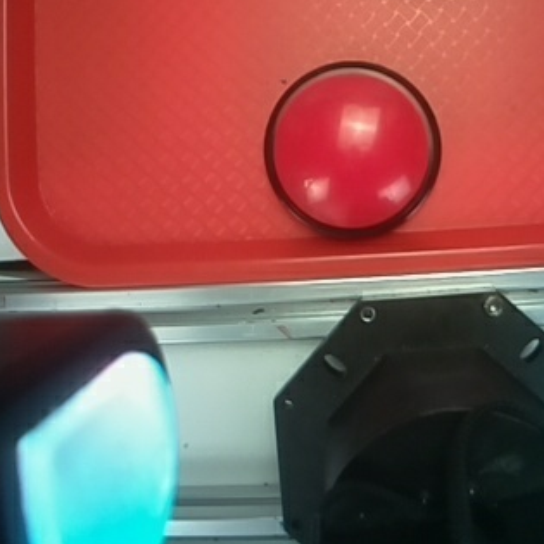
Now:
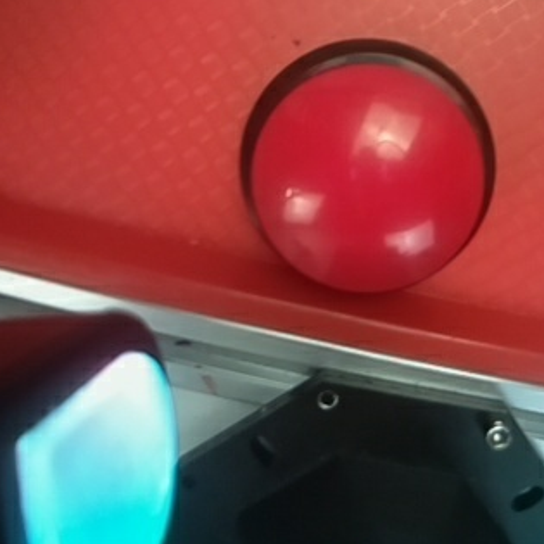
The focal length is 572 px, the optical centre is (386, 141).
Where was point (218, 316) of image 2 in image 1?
[279, 281]
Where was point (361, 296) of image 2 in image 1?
[374, 240]
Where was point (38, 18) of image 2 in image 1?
[107, 113]
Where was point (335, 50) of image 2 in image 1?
[308, 77]
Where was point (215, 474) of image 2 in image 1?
[304, 395]
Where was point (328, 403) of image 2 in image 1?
[369, 316]
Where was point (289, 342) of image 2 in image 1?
[332, 285]
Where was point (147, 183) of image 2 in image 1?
[207, 205]
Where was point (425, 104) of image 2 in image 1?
[379, 96]
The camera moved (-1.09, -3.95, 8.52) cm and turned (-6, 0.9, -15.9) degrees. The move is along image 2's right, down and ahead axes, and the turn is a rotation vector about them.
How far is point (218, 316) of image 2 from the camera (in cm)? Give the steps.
Same point in image 1: (279, 281)
Lens distortion: small
Without the rotation = (279, 281) rotated by (6, -0.9, 15.9) degrees = (246, 185)
Shift in y = 185 − 316 = -131 px
Pixels from centre = 185 − 141 = 44 px
Depth = (focal length × move down − pixels from centre × move ahead) ÷ shift = (572 × (-3.95) − 44 × 8.52) ÷ (-131) = (-2259.4 − 374.88) ÷ (-131) = -2634.28 ÷ (-131) = 20.1 cm
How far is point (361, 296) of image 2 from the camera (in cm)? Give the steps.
Same point in image 1: (374, 240)
Lens distortion: small
Without the rotation = (374, 240) rotated by (6, -0.9, 15.9) degrees = (347, 172)
Shift in y = 172 − 296 = -124 px
Pixels from centre = 172 − 141 = 31 px
Depth = (focal length × move down − pixels from centre × move ahead) ÷ shift = (572 × (-3.95) − 31 × 8.52) ÷ (-124) = (-2259.4 − 264.12) ÷ (-124) = -2523.52 ÷ (-124) = 20.4 cm
